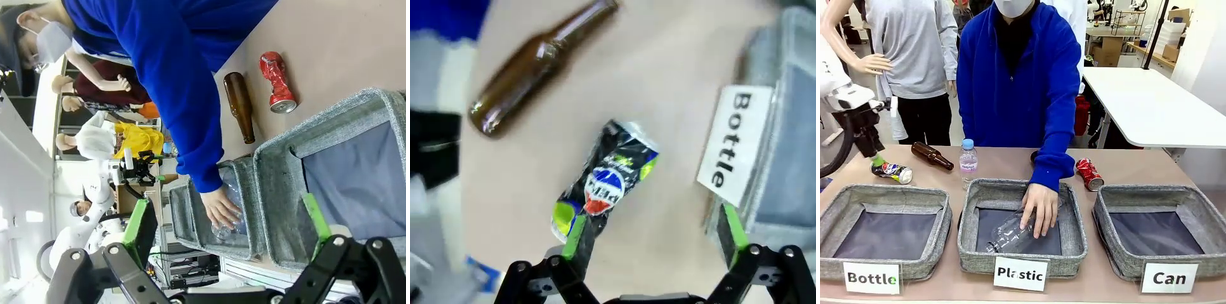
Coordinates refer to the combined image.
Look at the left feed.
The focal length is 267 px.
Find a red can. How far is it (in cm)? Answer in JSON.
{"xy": [277, 84], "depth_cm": 50.3}
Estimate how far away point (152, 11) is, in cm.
49.4
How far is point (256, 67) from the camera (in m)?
0.644
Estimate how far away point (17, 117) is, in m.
2.963
